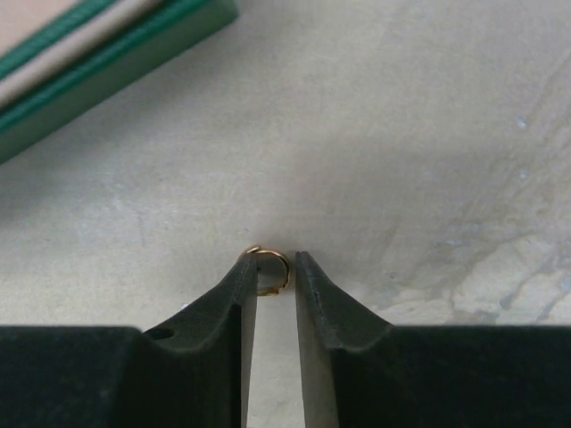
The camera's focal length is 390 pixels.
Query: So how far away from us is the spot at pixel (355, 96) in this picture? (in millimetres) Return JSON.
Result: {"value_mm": 130}
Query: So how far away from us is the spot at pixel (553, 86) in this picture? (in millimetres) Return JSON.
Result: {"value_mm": 131}
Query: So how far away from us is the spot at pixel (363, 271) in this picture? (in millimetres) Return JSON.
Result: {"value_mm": 157}
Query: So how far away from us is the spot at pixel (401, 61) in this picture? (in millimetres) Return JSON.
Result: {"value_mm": 126}
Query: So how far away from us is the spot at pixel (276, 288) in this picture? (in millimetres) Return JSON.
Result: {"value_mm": 158}
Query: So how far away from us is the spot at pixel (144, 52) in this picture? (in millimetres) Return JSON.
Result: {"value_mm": 80}
